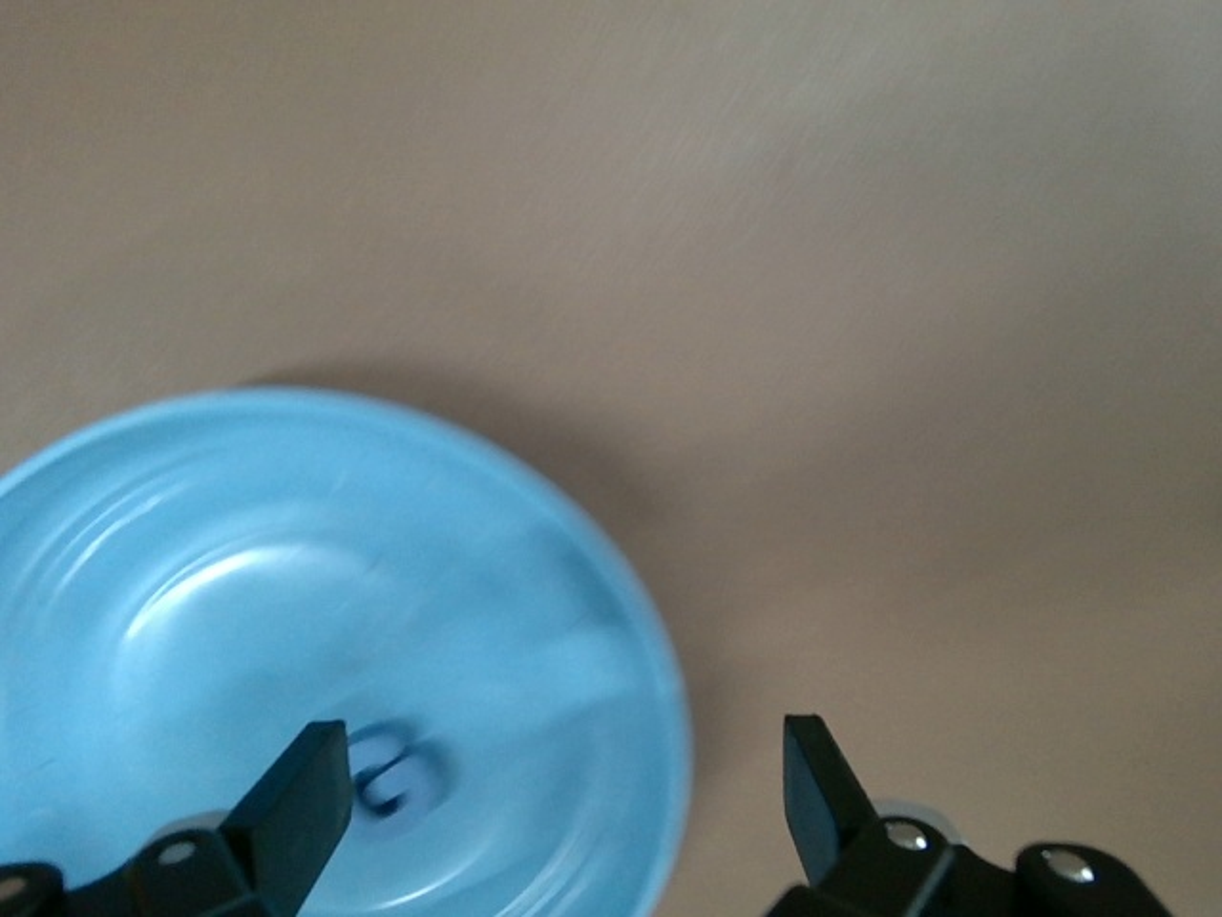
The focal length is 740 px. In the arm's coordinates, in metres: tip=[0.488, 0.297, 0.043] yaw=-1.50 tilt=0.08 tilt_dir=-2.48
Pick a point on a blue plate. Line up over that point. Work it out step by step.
Blue plate: pixel (235, 568)
Where the gripper would land: (568, 659)
Error right in the image ≈ -0.086 m
Error up in the image ≈ 0.026 m
Image right, in the arm's axes = (cos(yaw), sin(yaw)) = (cos(-1.50), sin(-1.50)) = (0.071, -0.997)
Image up, in the arm's axes = (-sin(yaw), cos(yaw)) = (0.997, 0.071)
Move = error right × image right + error up × image up = -0.086 × (0.071, -0.997) + 0.026 × (0.997, 0.071) = (0.020, 0.088) m
Target = tip + move = (0.488, 0.297) + (0.020, 0.088) = (0.508, 0.385) m
Distance to move = √(0.020² + 0.088²) = 0.090 m
Already lined up (within 0.02 m)? 0.090 ≥ 0.02, so no
